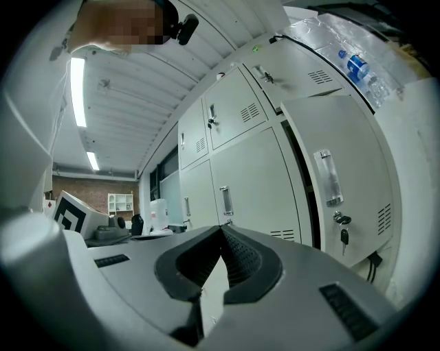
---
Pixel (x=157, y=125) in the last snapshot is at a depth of 1.88m.
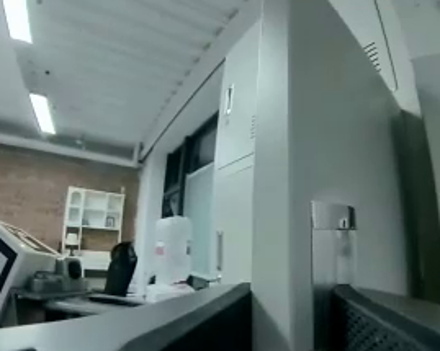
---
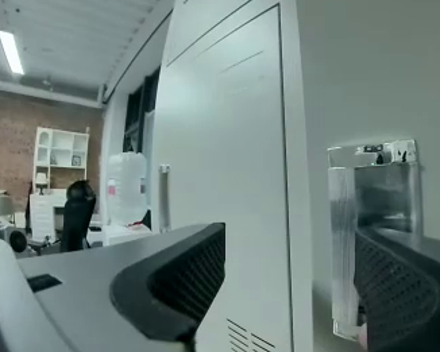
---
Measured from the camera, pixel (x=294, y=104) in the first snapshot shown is 0.19m away.
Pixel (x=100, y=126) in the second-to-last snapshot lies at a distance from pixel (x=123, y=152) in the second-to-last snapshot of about 0.70m.
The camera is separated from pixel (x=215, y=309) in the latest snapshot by 0.23m.
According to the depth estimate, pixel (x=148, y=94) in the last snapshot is 2.86m from the camera.
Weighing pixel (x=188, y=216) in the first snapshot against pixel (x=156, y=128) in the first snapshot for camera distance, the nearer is pixel (x=188, y=216) in the first snapshot.
